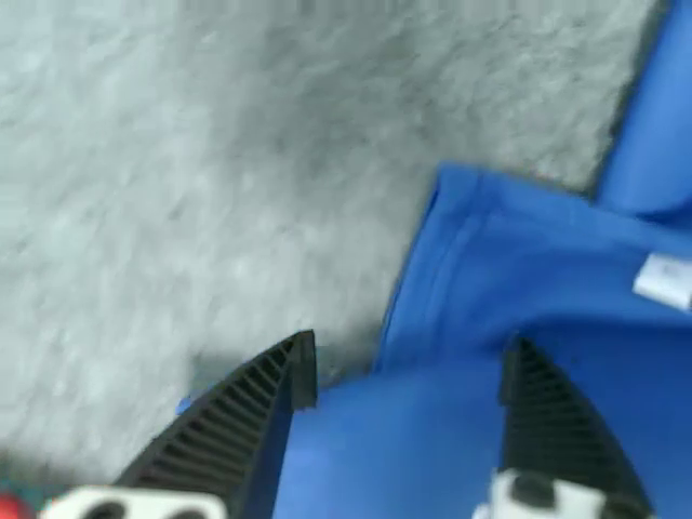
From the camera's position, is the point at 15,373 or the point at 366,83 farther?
the point at 15,373

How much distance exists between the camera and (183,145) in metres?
0.165

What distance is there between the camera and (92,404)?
190 mm

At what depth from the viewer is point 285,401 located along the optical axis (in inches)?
4.47

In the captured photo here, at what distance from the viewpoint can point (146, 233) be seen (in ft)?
0.566

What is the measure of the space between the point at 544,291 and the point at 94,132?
0.522 ft

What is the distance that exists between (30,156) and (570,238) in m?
0.183

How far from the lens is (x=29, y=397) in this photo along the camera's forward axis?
190 mm

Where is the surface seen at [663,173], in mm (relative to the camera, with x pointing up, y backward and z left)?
(27, -149, -97)

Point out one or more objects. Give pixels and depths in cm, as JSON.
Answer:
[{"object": "blue shirt", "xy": [519, 281], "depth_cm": 16.2}]

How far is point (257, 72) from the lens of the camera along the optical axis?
158 millimetres

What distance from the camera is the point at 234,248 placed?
17.2 centimetres

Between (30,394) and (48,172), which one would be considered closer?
(48,172)

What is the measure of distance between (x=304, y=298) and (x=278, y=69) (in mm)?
78

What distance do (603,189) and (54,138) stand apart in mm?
182

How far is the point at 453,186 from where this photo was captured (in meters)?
0.157

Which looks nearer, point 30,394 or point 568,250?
point 568,250

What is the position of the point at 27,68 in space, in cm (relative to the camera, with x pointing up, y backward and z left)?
(6.3, -16.1, 10.5)
